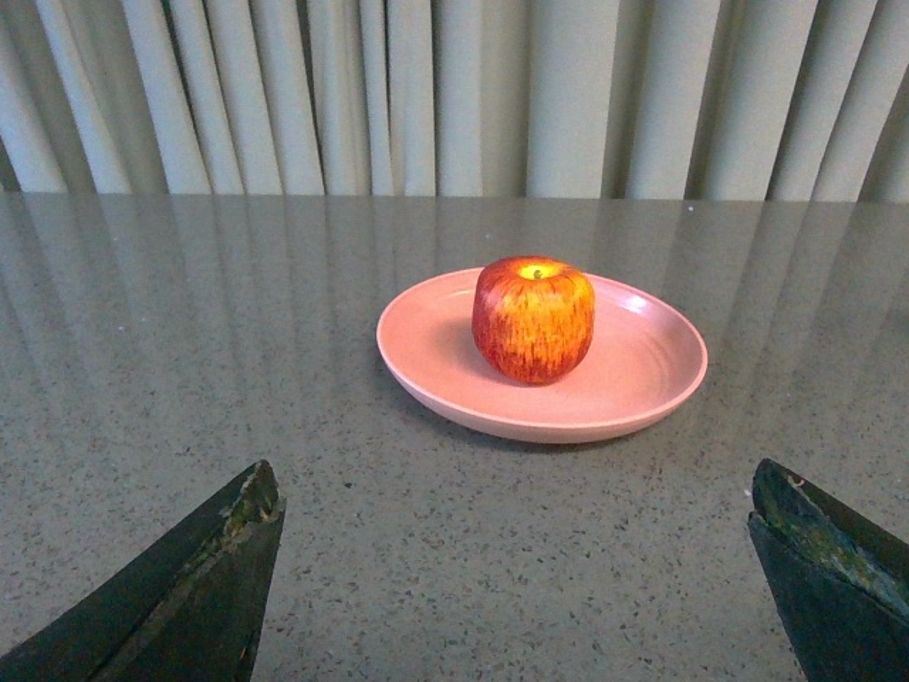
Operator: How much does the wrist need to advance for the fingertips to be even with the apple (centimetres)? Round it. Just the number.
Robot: 19
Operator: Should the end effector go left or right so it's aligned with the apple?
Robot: right
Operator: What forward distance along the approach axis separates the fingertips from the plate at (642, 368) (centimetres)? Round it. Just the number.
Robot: 22
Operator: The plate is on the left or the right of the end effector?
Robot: right
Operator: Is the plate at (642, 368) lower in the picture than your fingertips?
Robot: no
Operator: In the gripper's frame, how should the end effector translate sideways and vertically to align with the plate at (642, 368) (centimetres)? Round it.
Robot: right: 11; down: 11
